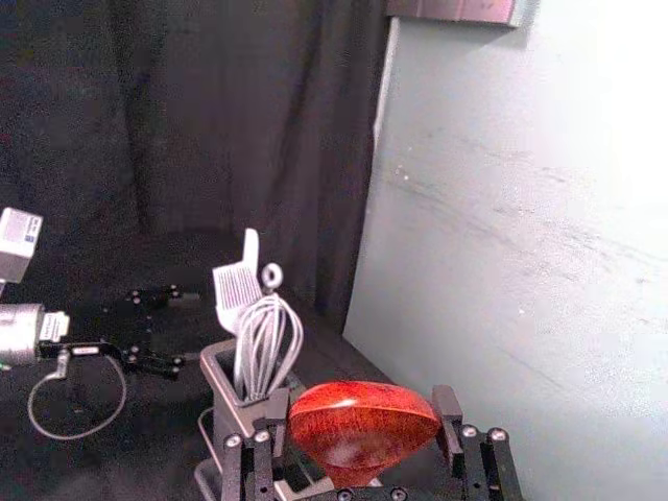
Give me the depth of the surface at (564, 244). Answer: Around 65 cm.
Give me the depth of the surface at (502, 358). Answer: Around 78 cm.
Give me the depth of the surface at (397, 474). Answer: Around 45 cm.
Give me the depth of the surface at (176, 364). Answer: Around 42 cm.
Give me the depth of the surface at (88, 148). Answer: Around 71 cm.
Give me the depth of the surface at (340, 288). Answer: Around 104 cm.
